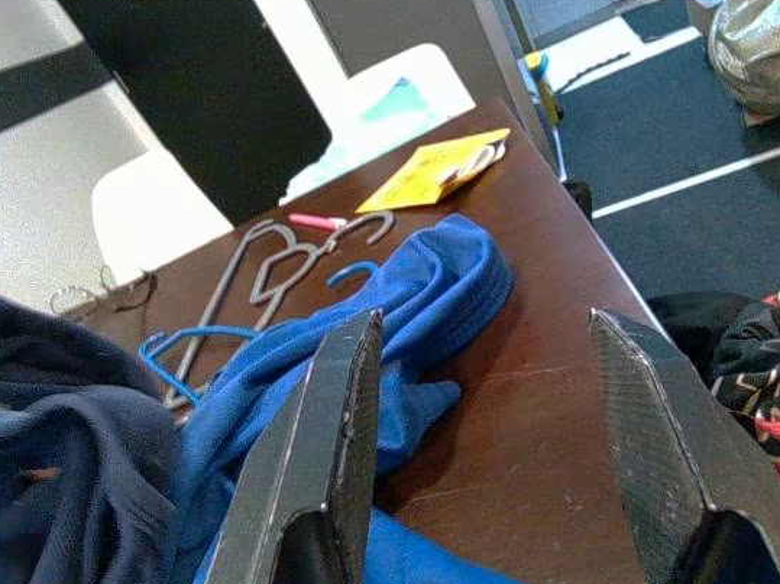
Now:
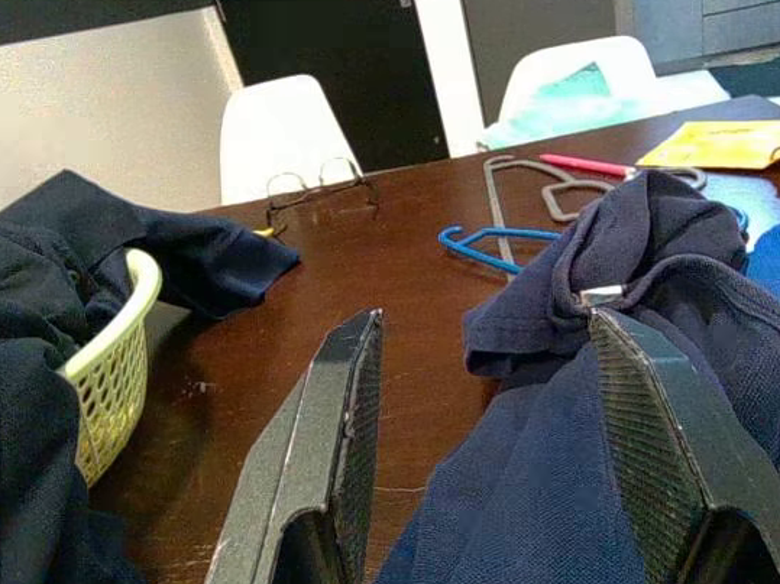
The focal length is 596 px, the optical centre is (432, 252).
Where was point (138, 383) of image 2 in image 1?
out of view
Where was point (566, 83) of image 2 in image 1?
[384, 103]
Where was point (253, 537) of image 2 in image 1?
on the gripper
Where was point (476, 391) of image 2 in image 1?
hidden
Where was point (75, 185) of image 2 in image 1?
out of view
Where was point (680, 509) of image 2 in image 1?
on the gripper
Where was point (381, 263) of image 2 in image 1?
hidden
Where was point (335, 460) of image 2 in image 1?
on the gripper
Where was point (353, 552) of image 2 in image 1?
on the gripper
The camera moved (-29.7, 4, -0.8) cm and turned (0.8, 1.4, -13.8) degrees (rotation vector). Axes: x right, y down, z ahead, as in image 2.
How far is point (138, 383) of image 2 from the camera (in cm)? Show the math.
Match in image 1: out of view, so can't triangulate
Estimated depth ≈ 38.1 cm
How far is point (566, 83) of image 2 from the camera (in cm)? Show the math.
Match in image 1: (384, 103)
Lens distortion: small
With the camera's turn undone = (384, 103) rotated by (-0.8, -1.4, 13.8) degrees = (406, 103)
Shift in x = 406 - 566 = -160 px
Pixels from centre = 406 - 432 = -26 px
Depth = (focal length * move right - pixels from centre * move ahead) / shift = (596 * (-29.7) - (-26) * (-0.8)) / (-160) = (-17701.2 - 20.8) / (-160) = -17722 / (-160) = 110.8 cm
